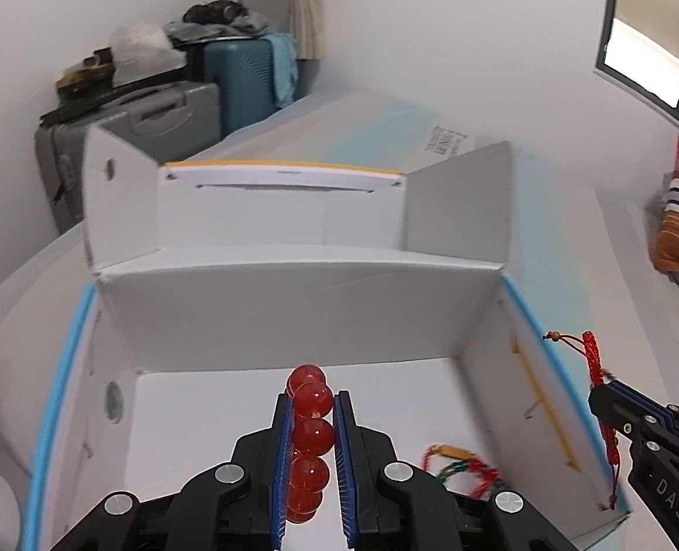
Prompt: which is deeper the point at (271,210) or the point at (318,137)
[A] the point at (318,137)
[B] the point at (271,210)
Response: [A]

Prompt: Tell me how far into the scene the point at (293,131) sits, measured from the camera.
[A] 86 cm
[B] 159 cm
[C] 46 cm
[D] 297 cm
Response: [A]

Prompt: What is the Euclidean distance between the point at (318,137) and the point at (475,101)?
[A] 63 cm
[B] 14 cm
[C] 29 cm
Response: [A]

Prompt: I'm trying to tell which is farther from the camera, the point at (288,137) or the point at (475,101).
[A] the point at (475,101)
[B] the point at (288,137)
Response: [A]

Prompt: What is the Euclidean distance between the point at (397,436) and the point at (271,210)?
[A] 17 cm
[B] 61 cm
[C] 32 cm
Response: [C]

